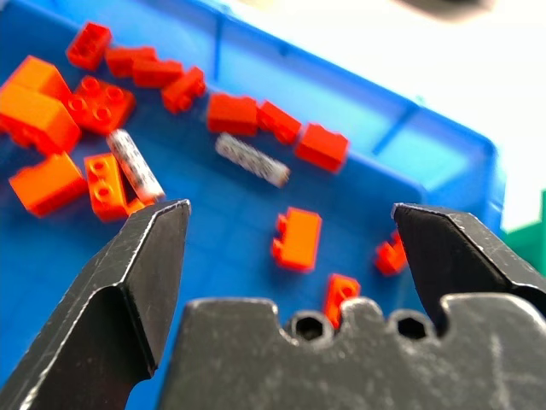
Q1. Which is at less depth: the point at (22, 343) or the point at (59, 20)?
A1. point at (22, 343)

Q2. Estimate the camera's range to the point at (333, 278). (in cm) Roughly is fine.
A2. 19

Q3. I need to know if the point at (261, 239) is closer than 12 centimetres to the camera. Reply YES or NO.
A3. NO.

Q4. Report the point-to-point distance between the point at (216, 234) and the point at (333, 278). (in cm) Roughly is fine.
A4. 7

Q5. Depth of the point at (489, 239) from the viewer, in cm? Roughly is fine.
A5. 7

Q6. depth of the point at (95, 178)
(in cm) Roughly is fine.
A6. 18

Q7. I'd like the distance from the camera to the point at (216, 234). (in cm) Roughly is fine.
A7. 20

